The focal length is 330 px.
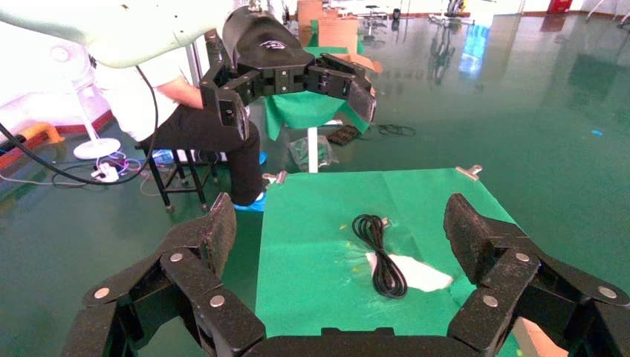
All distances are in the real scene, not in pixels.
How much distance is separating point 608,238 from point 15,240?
3.002m

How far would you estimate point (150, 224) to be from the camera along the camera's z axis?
177.7 cm

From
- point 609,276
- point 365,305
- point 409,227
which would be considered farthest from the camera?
point 609,276

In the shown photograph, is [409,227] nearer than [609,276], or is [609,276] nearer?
[409,227]

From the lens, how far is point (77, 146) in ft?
7.909

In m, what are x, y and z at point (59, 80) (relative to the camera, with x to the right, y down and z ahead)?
(-1.717, -0.675, 2.135)

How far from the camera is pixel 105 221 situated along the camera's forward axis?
1.806m

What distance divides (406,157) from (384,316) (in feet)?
5.946

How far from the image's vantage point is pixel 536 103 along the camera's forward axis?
2.938 metres

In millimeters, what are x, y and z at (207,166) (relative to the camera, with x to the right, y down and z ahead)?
(-727, -106, 2150)

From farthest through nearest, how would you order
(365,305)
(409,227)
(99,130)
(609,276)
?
(99,130), (609,276), (409,227), (365,305)

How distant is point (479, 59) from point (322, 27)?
261.0 cm

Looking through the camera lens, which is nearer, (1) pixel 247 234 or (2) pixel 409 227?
(2) pixel 409 227

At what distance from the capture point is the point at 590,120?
8.636 feet

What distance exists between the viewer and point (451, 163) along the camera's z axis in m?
2.170

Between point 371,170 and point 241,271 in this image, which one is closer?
point 241,271

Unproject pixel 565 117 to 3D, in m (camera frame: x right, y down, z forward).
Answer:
(2.073, -0.536, 2.676)

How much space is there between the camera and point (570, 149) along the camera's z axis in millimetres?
2256

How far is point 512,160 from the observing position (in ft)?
7.118

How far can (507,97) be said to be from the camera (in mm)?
3067

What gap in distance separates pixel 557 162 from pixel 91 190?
304.0 centimetres

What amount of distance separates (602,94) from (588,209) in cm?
210.4

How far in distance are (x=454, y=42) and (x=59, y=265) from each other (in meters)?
5.280
